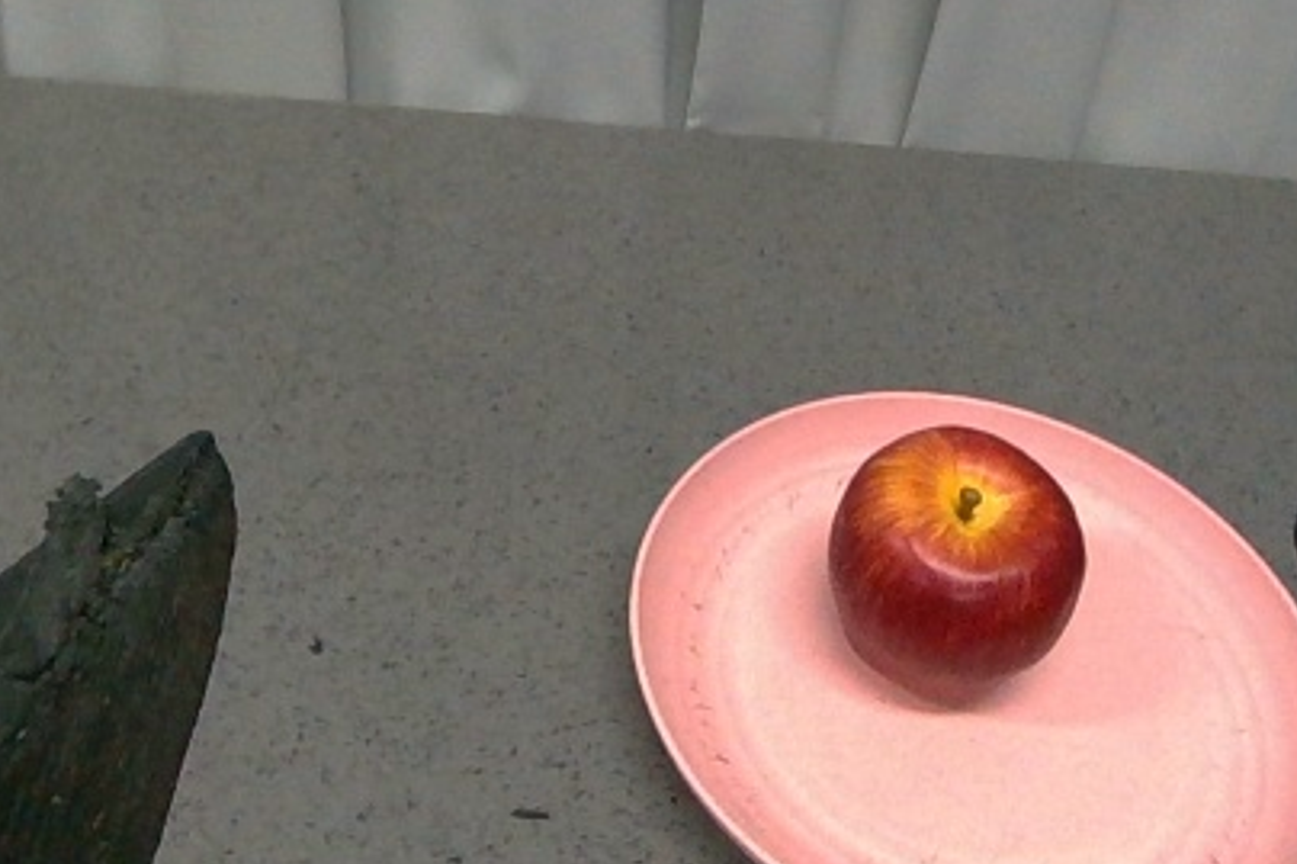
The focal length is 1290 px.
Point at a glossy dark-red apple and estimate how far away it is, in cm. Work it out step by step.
Position in the image: (955, 534)
Edges: (859, 469), (1043, 653)
Apparent size = sqrt((1043 - 859)^2 + (653 - 469)^2) = 260 px
Physical size: about 7.7 cm
Depth = focal length * physical size / apparent size = 1290 * 7.7 / 260 = 38.2 cm
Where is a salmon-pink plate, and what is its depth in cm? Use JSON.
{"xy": [1105, 823], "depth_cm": 38.1}
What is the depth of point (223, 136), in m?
0.707
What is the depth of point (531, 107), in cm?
74.9
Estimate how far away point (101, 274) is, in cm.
59.4
